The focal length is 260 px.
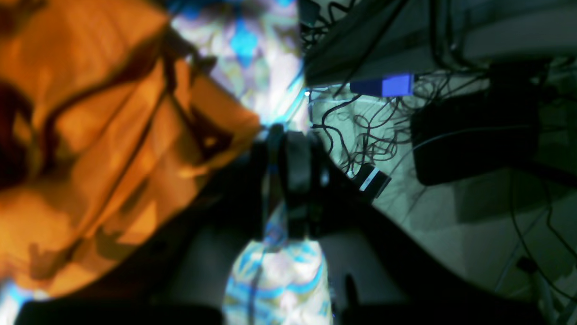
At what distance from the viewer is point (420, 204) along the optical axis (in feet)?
3.177

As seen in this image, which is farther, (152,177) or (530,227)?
(530,227)

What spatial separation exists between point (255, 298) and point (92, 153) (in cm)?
12.3

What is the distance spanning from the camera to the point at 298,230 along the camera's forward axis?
0.096 meters

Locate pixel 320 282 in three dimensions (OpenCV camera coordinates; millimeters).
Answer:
(20, 76, 162)

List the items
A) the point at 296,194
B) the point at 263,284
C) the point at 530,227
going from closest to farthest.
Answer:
the point at 296,194 → the point at 263,284 → the point at 530,227

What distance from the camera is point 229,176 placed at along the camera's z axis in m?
0.090

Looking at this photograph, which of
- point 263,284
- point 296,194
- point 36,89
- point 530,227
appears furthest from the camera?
point 530,227

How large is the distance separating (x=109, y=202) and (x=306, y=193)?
114 mm

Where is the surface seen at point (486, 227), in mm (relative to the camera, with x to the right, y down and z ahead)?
(787, 257, 1014)

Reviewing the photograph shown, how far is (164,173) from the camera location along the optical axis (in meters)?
0.132

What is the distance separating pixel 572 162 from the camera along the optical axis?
97.9 cm

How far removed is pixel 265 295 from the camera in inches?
6.34

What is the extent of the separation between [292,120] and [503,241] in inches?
51.38

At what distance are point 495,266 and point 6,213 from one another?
4.732 ft

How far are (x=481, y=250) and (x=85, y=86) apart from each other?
1338 millimetres

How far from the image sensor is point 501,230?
1.024m

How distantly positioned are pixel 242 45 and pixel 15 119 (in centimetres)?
11.7

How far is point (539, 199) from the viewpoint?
100.3cm

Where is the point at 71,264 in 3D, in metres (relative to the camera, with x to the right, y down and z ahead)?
(-0.120, 0.056, 0.139)

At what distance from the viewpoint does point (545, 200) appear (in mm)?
1007

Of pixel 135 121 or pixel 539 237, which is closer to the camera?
pixel 135 121

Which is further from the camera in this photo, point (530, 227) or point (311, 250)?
point (530, 227)
